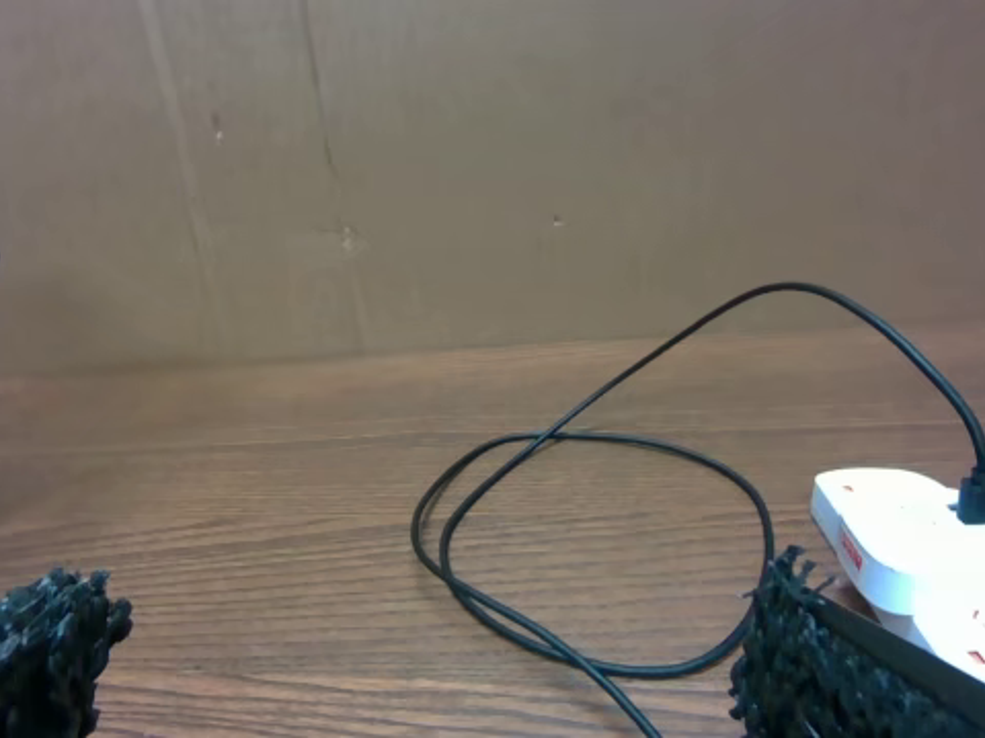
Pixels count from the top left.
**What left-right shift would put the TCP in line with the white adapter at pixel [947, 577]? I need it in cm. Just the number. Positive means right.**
+20.5

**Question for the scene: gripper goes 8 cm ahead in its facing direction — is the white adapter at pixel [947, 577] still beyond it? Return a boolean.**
True

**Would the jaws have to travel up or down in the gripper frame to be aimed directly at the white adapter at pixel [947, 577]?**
down

